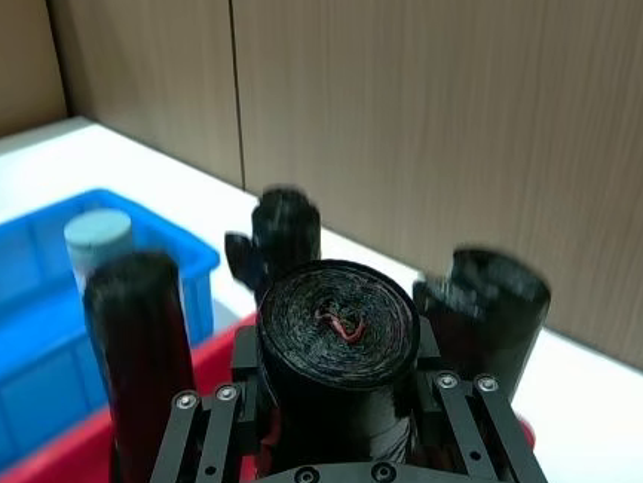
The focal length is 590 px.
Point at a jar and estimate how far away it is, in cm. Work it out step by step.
Location: (98, 244)
Endpoints: (70, 256), (132, 240)
Size in pixels = √((132 - 70)² + (256 - 240)²) = 64 px
Real size ≈ 4.5 cm
Distance = focal length · real size / size in pixels = 590 · 4.5 / 64 = 41.5 cm
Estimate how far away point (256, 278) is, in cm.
32.5
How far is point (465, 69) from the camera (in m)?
0.440
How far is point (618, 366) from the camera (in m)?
0.430
